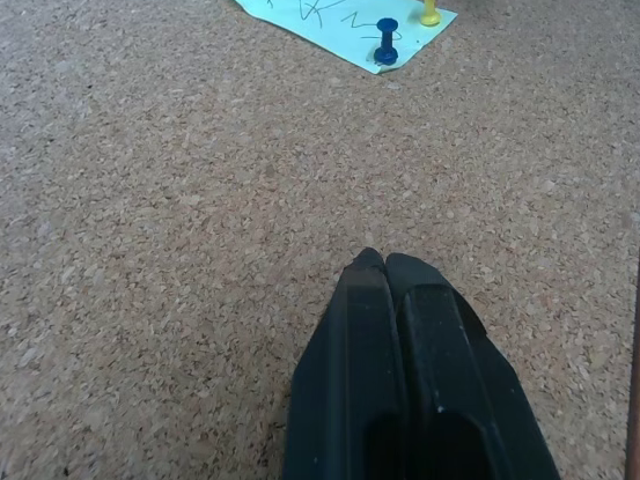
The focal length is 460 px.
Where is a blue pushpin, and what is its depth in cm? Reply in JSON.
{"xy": [384, 54], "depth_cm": 14.9}
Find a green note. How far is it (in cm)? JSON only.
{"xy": [332, 7], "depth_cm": 16.8}
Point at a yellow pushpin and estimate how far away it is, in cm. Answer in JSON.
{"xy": [431, 19], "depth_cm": 16.4}
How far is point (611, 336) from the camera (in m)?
0.099
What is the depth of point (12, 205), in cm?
11.1
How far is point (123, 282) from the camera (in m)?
0.101
